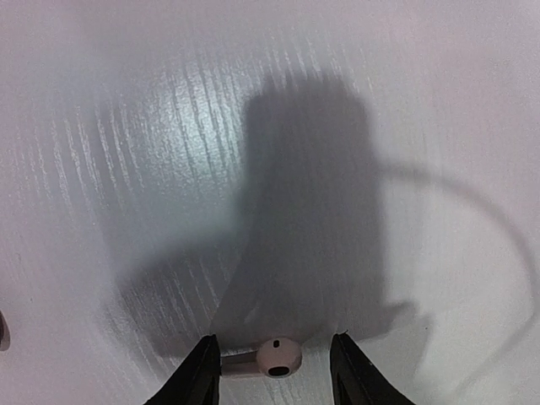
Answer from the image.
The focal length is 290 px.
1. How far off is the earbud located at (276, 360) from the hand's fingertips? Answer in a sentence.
The earbud located at (276, 360) lies roughly 1.0 centimeters from the fingertips.
